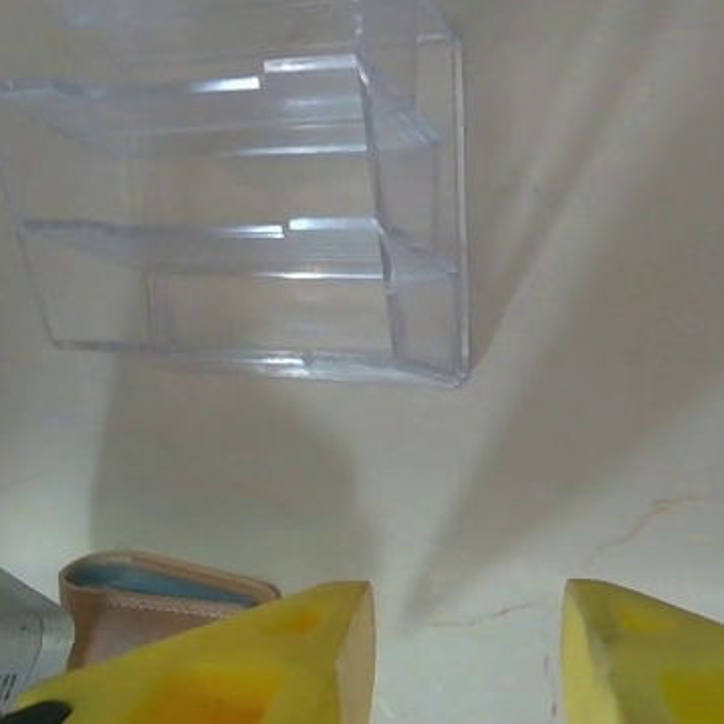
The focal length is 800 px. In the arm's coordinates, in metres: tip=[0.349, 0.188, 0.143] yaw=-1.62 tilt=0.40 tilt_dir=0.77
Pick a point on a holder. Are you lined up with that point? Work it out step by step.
Holder: at (160, 589)
Where the gripper would land: (605, 373)
Offset right in the picture ≈ -0.150 m
Offset up in the picture ≈ -0.090 m
Picture right, in the arm's axes = (cos(yaw), sin(yaw)) = (cos(-1.62), sin(-1.62)) = (-0.049, -0.999)
Picture up, in the arm's axes = (-sin(yaw), cos(yaw)) = (0.999, -0.049)
Move = offset right × picture right + offset up × picture up = -0.150 × (-0.049, -0.999) + (-0.090) × (0.999, -0.049) = (-0.083, 0.154) m
New position = tip + move = (0.349, 0.188) + (-0.083, 0.154) = (0.266, 0.342) m
Distance to move = √((-0.083)² + 0.154²) = 0.175 m
Lined up (within 0.02 m)? 0.175 ≥ 0.02, so no
